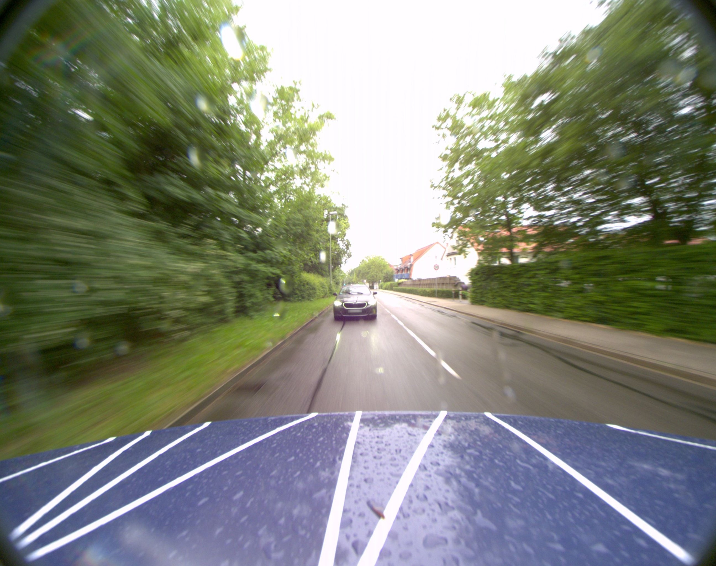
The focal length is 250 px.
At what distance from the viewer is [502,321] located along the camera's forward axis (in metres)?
9.90

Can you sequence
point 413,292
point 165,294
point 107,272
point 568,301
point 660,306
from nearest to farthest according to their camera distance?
point 107,272 < point 165,294 < point 660,306 < point 568,301 < point 413,292

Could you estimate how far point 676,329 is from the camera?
18.9 ft

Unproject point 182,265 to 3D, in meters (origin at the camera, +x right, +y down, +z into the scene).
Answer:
(-4.24, -0.48, 6.03)

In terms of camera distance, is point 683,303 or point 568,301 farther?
point 568,301

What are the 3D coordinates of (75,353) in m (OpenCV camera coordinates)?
(-3.15, 0.74, 2.79)

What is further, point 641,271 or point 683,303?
point 641,271

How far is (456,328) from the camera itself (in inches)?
358

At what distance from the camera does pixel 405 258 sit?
6905 centimetres

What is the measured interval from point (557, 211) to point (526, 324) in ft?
26.1

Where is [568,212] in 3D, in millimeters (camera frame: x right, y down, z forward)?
(10387, -3665, 12522)

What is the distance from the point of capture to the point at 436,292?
24.5 m

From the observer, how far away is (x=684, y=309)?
5.61 metres

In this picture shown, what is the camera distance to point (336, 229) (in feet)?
98.6

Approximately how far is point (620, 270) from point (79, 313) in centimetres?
1121

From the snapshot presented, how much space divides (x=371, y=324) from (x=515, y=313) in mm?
6960

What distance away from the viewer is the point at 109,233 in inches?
127

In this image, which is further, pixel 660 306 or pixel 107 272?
pixel 660 306

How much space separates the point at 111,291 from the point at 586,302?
39.4 ft

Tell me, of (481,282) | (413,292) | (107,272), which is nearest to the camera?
(107,272)

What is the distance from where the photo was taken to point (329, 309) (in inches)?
628

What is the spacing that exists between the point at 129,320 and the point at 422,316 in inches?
434

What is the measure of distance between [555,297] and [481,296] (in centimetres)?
551
